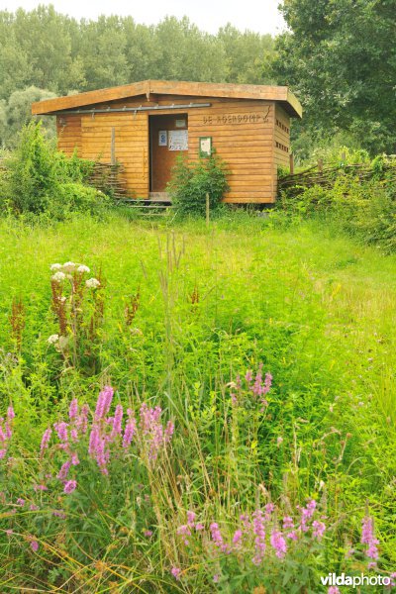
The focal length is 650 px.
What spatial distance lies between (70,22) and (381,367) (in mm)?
76953

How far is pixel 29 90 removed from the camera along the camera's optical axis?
167 ft

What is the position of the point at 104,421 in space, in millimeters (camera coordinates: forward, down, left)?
(2691, 515, 387)

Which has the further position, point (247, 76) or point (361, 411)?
point (247, 76)

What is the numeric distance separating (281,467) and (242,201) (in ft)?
51.2

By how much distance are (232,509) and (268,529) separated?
0.85 ft

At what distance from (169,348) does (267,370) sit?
67cm

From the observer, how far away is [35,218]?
13.2 m

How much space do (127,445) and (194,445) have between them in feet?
1.04

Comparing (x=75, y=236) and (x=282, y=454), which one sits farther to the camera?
(x=75, y=236)

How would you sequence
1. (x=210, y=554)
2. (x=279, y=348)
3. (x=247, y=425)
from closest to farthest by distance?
(x=210, y=554)
(x=247, y=425)
(x=279, y=348)

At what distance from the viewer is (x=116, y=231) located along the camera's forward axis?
12203 millimetres

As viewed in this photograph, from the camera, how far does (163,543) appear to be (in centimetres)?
239

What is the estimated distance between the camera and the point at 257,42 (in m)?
74.2

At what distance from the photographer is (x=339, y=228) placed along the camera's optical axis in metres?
14.6

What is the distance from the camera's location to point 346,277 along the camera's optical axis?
1012cm

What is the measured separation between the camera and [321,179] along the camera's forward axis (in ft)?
59.2

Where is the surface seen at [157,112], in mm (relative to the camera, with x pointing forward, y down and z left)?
(19516, -5544, 1204)

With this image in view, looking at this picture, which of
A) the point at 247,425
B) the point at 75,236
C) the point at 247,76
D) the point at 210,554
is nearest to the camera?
the point at 210,554

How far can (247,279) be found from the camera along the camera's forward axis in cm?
526

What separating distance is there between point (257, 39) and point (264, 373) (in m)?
77.8

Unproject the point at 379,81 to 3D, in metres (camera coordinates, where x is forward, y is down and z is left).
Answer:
(26.22, -8.69, -7.33)

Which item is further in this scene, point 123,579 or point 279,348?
point 279,348
